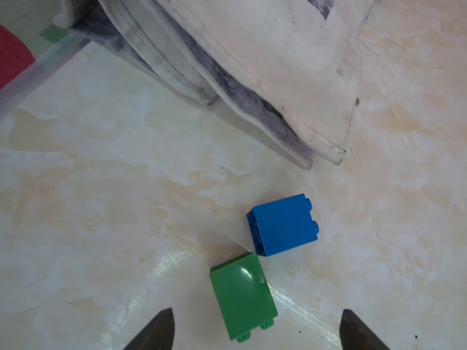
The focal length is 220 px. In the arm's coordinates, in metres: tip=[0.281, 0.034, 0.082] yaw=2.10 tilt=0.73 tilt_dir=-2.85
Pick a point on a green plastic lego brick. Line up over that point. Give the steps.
Green plastic lego brick: pixel (243, 301)
Where the gripper would land: (243, 298)
Offset right in the image ≈ 0.000 m
Offset up in the image ≈ -0.001 m
Image right, in the arm's axes = (cos(yaw), sin(yaw)) = (cos(2.10), sin(2.10)) = (-0.505, 0.863)
Image up, in the arm's axes = (-sin(yaw), cos(yaw)) = (-0.863, -0.505)
Move = offset right · image right + offset up · image up = 0.000 · (-0.505, 0.863) + (-0.001) · (-0.863, -0.505) = (0.001, 0.001) m
Target = tip + move = (0.281, 0.034) + (0.001, 0.001) = (0.282, 0.035) m
Length of the move = √(0.001² + 0.001²) = 0.001 m
Already lined up (within 0.02 m)? 0.001 < 0.02, so yes
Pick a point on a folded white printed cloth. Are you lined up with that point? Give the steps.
Folded white printed cloth: pixel (253, 68)
Where the gripper would land: (243, 298)
Offset right in the image ≈ 0.003 m
Offset up in the image ≈ 0.141 m
Image right, in the arm's axes = (cos(yaw), sin(yaw)) = (cos(2.10), sin(2.10)) = (-0.505, 0.863)
Image up, in the arm's axes = (-sin(yaw), cos(yaw)) = (-0.863, -0.505)
Move = offset right · image right + offset up · image up = 0.003 · (-0.505, 0.863) + 0.141 · (-0.863, -0.505) = (-0.123, -0.069) m
Target = tip + move = (0.281, 0.034) + (-0.123, -0.069) = (0.158, -0.035) m
Length of the move = √((-0.123)² + (-0.069)²) = 0.141 m
Lined up (within 0.02 m)? 0.141 ≥ 0.02, so no
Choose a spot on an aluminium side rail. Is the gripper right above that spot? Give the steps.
Aluminium side rail: pixel (12, 92)
Where the gripper would land: (243, 298)
Offset right in the image ≈ -0.171 m
Offset up in the image ≈ 0.137 m
Image right, in the arm's axes = (cos(yaw), sin(yaw)) = (cos(2.10), sin(2.10)) = (-0.505, 0.863)
Image up, in the arm's axes = (-sin(yaw), cos(yaw)) = (-0.863, -0.505)
Move = offset right · image right + offset up · image up = -0.171 · (-0.505, 0.863) + 0.137 · (-0.863, -0.505) = (-0.032, -0.217) m
Target = tip + move = (0.281, 0.034) + (-0.032, -0.217) = (0.249, -0.183) m
Length of the move = √((-0.032)² + (-0.217)²) = 0.219 m
Lined up (within 0.02 m)? 0.219 ≥ 0.02, so no
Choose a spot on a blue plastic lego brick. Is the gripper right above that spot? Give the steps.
Blue plastic lego brick: pixel (282, 229)
Where the gripper would land: (243, 298)
Offset right in the image ≈ 0.026 m
Offset up in the image ≈ 0.040 m
Image right, in the arm's axes = (cos(yaw), sin(yaw)) = (cos(2.10), sin(2.10)) = (-0.505, 0.863)
Image up, in the arm's axes = (-sin(yaw), cos(yaw)) = (-0.863, -0.505)
Move = offset right · image right + offset up · image up = 0.026 · (-0.505, 0.863) + 0.040 · (-0.863, -0.505) = (-0.048, 0.002) m
Target = tip + move = (0.281, 0.034) + (-0.048, 0.002) = (0.233, 0.036) m
Length of the move = √((-0.048)² + 0.002²) = 0.048 m
Lined up (within 0.02 m)? 0.048 ≥ 0.02, so no
